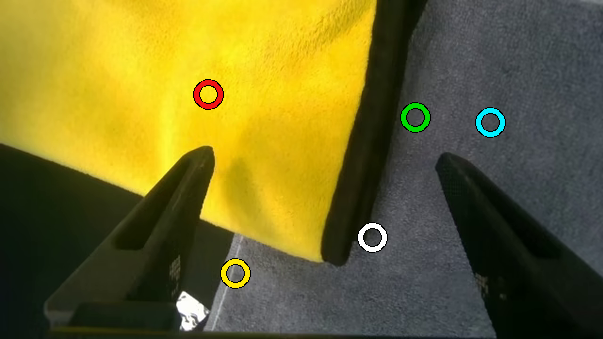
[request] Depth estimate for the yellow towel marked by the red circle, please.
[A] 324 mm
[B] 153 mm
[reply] B
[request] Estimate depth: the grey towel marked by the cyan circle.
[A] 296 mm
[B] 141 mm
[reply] B
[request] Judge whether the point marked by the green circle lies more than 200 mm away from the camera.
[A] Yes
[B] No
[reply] B
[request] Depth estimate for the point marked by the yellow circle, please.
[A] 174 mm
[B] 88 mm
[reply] A
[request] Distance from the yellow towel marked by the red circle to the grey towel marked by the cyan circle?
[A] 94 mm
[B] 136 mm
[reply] B
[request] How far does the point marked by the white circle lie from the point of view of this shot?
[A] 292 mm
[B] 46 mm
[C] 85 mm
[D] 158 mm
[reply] D
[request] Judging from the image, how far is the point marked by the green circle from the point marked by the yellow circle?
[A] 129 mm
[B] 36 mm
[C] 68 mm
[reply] A
